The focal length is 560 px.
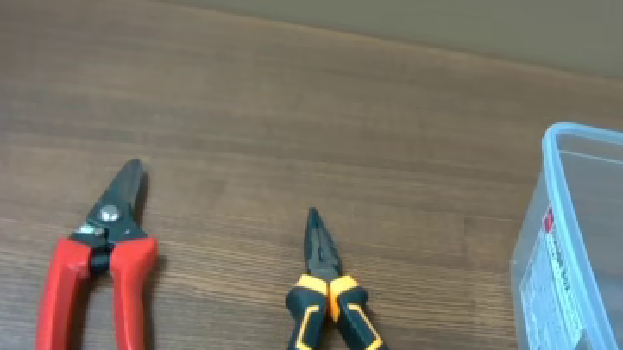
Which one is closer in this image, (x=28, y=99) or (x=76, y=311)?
(x=76, y=311)

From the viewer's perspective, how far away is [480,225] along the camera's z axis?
373mm

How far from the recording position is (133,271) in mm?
296

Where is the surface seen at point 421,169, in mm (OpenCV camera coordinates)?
(84, -4, 418)

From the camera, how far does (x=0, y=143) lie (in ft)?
1.283

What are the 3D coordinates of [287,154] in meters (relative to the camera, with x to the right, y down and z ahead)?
(-0.016, -0.015, 0.416)

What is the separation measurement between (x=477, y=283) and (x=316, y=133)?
17.6 cm

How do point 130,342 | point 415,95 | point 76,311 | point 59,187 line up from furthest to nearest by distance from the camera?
point 415,95 → point 59,187 → point 76,311 → point 130,342

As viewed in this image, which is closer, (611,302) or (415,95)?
(611,302)

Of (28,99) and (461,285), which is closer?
(461,285)

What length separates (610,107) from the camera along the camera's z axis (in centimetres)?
53.6

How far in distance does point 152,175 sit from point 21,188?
74 mm

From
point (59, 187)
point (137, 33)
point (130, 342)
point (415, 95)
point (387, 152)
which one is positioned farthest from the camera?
point (137, 33)

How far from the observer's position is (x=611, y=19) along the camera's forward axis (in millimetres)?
561

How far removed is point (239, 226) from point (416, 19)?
0.347 m

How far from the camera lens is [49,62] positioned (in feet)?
1.576

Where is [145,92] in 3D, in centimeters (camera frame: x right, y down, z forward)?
(-12.8, -6.5, 46.2)

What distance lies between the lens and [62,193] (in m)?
0.359

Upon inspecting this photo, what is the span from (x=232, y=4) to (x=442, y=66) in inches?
9.02

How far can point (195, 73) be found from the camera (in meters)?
0.496

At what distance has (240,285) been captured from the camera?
313 millimetres

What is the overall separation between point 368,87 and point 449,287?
0.237 metres

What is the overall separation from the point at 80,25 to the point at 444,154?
0.349m
